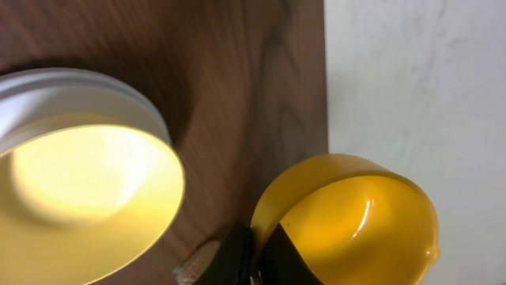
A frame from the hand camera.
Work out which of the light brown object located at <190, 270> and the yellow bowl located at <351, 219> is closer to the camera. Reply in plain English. Comparing how far the light brown object located at <190, 270> and the yellow bowl located at <351, 219> are from the camera, the nearer is the yellow bowl.
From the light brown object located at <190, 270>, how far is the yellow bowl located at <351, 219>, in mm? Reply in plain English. Taking depth into account, the light brown object located at <190, 270> and the yellow bowl located at <351, 219> are 319 mm apart.
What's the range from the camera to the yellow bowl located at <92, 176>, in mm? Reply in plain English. The yellow bowl located at <92, 176> has a depth from the camera of 187 mm.
